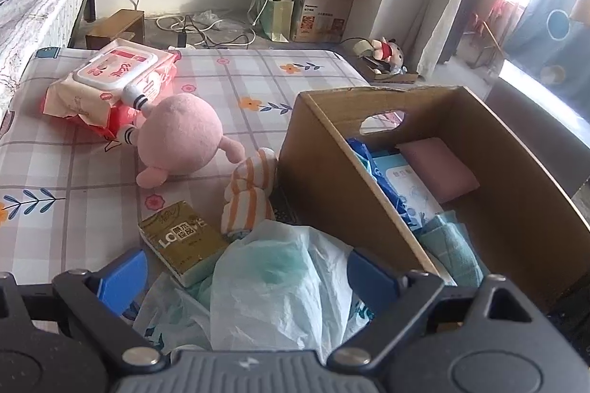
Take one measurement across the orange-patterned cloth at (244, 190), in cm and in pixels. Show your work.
Physical span ≈ 4.2 cm
Opposite edges: (225, 190), (270, 192)
Span in pixels = sqrt((270 - 225)^2 + (192 - 190)^2) = 45 px
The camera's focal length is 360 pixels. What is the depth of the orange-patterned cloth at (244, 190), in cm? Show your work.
Depth = focal length * physical span / span in pixels = 360 * 4.2 / 45 = 33.6 cm
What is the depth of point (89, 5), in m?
1.57
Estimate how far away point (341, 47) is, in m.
1.66
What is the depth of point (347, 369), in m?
0.06
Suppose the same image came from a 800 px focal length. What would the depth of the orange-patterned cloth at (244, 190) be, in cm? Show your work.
Depth = focal length * physical span / span in pixels = 800 * 4.2 / 45 = 74.7 cm
